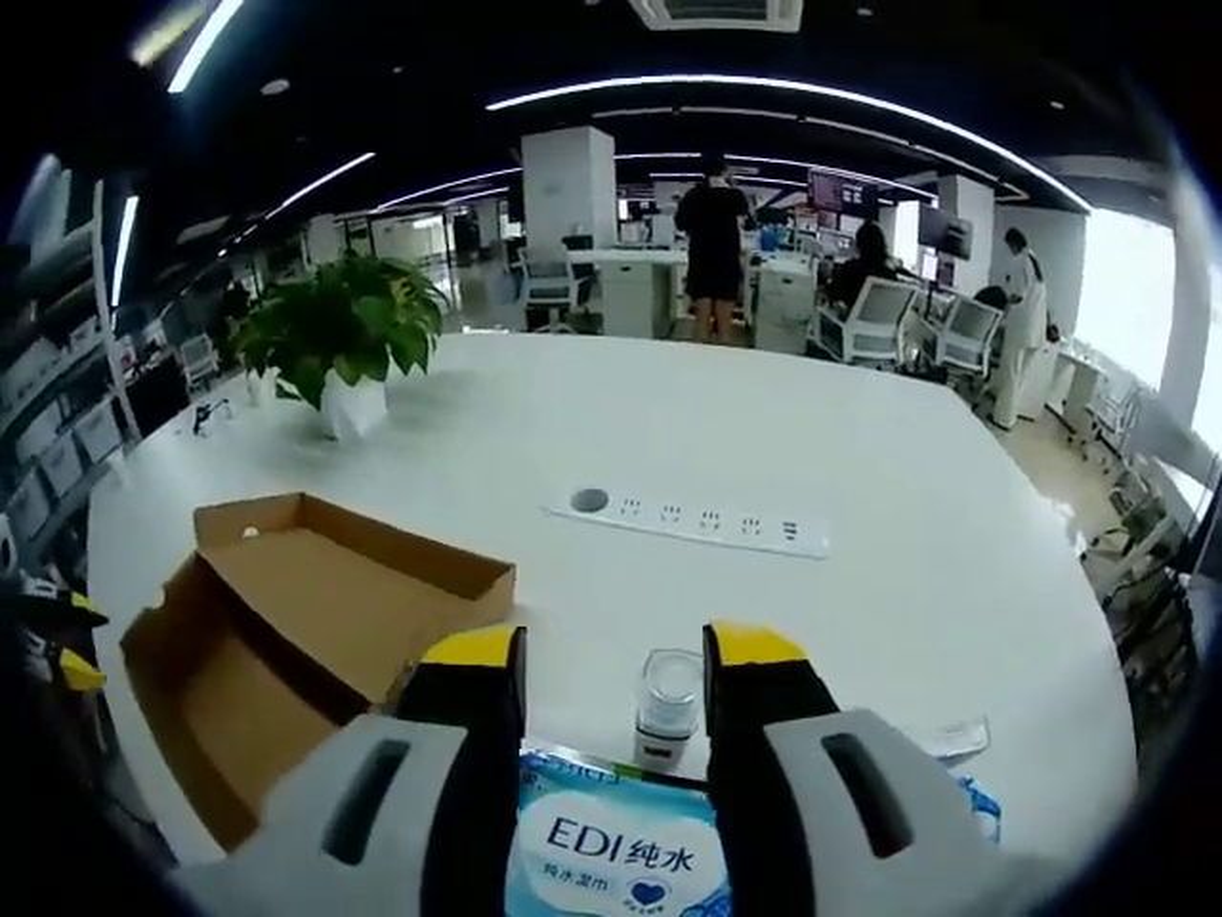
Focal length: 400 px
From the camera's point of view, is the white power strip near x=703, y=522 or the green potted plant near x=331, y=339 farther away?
the green potted plant

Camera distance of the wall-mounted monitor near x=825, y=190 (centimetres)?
219.7 centimeters

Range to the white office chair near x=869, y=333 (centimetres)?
190.7 centimeters

